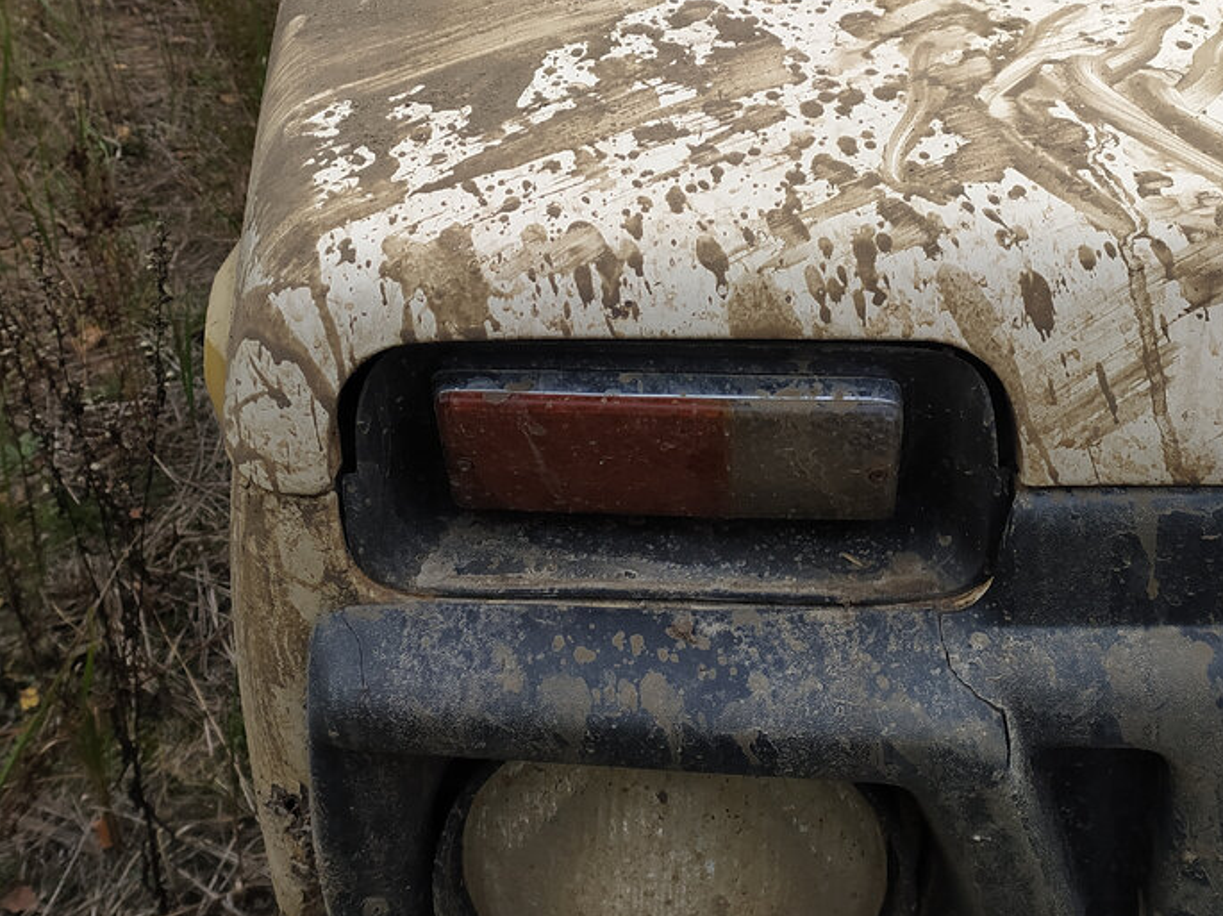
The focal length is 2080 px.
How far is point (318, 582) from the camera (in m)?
0.89
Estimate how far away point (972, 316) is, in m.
0.84
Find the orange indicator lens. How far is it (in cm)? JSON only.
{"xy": [672, 447], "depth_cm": 86.3}
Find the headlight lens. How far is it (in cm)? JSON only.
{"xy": [673, 886], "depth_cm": 92.1}
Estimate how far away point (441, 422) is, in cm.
86.6
